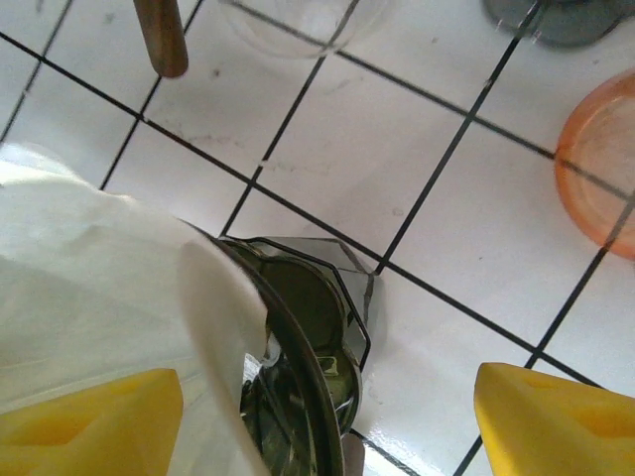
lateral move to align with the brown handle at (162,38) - Left 85 millimetres.
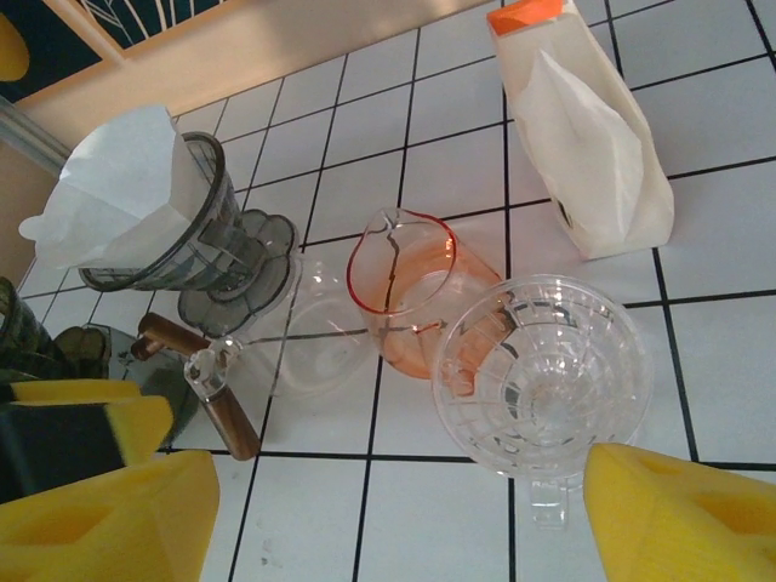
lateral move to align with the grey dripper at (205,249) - Left 97 millimetres.
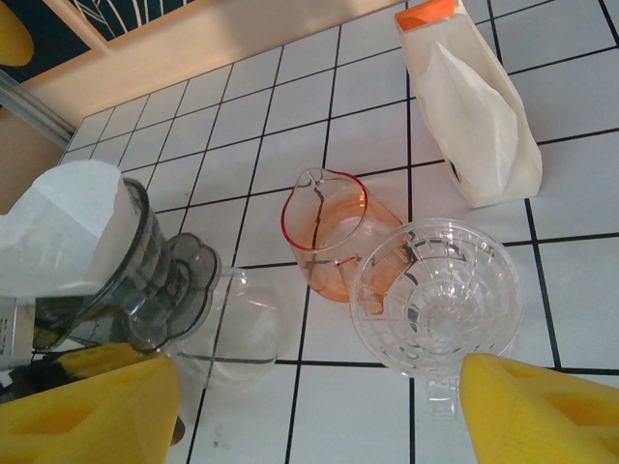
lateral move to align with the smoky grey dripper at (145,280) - Left 110 millimetres.
